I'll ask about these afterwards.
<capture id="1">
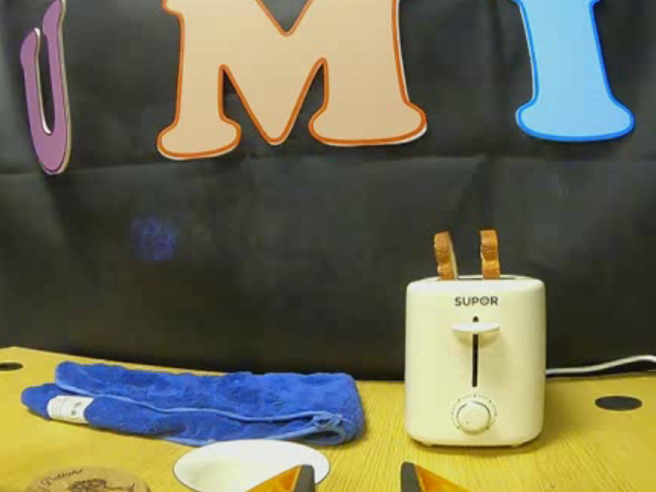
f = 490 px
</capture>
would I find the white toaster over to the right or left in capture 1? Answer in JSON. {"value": "right"}
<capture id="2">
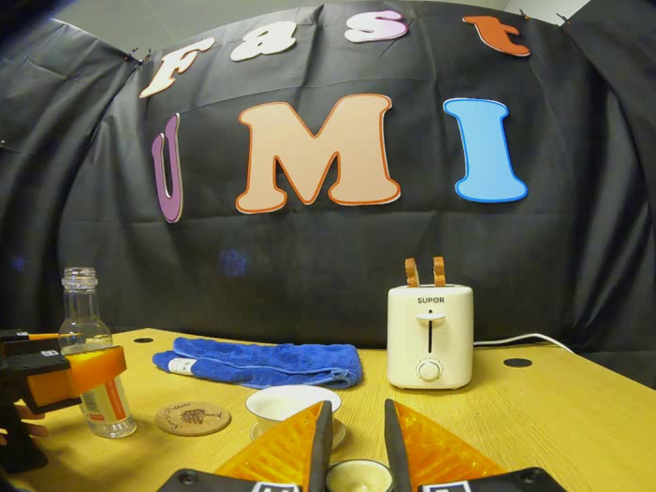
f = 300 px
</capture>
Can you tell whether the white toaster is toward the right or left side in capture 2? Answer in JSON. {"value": "right"}
